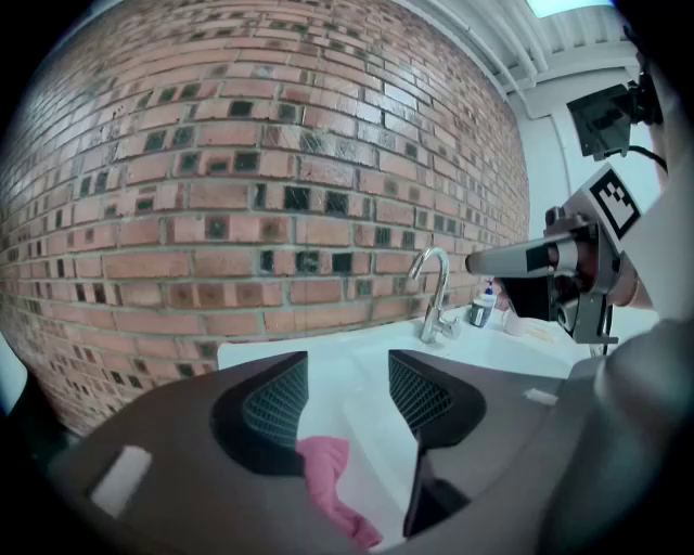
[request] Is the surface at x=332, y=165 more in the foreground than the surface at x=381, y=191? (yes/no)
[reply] yes
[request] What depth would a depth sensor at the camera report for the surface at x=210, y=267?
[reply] 24.5 centimeters
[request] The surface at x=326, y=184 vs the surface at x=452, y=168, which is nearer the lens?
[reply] the surface at x=326, y=184
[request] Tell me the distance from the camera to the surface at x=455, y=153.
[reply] 42.1 centimeters
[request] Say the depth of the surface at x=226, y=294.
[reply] 26.5 centimeters
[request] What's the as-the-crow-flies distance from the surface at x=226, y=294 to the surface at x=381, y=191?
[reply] 38.8 centimeters
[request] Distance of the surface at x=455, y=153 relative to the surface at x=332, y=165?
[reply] 46.1 centimeters
